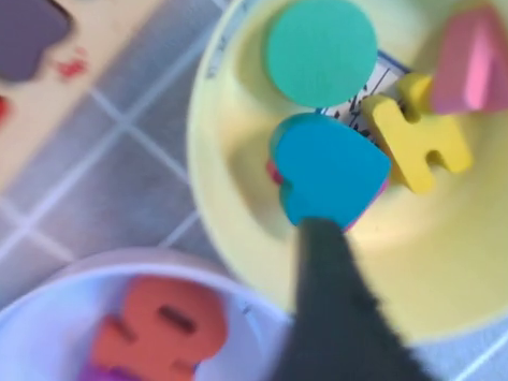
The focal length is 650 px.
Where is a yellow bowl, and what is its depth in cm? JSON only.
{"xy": [232, 177], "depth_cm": 21.7}
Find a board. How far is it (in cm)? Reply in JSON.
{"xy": [136, 6], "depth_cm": 20.6}
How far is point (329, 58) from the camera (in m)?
0.198
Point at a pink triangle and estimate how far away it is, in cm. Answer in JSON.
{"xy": [476, 63], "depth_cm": 19.6}
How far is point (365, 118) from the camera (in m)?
0.216
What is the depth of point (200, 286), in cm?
21.9
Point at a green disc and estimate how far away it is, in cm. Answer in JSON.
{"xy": [320, 52], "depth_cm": 19.8}
